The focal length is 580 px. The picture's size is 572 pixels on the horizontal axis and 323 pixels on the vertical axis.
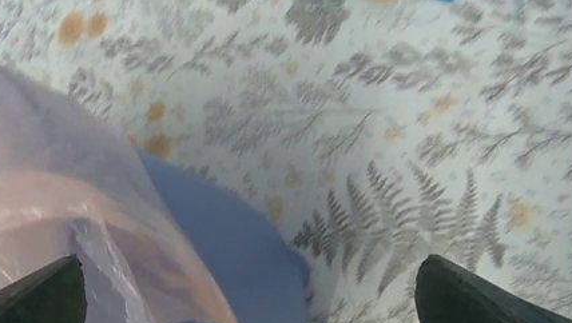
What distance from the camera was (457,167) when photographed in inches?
16.31

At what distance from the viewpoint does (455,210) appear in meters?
0.408

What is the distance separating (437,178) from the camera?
419mm

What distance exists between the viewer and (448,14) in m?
0.444

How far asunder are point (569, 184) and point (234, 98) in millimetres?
274

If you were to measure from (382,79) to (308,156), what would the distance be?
0.083m

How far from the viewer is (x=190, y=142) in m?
0.527

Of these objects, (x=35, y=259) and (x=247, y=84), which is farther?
(x=247, y=84)

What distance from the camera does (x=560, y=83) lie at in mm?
398

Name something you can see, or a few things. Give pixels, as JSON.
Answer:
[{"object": "bin", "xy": [235, 256]}]

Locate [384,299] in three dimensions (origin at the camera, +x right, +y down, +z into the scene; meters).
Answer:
(0.070, 0.100, 0.415)

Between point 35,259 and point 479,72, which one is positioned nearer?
point 35,259

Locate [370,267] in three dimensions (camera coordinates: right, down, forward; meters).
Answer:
(0.062, 0.078, 0.425)

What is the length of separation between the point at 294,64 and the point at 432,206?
0.169 meters

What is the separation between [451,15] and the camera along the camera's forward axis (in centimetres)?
44.3

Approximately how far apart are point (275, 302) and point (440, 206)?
0.445 feet

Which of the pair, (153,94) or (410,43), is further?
(153,94)

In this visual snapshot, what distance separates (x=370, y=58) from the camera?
0.465 m
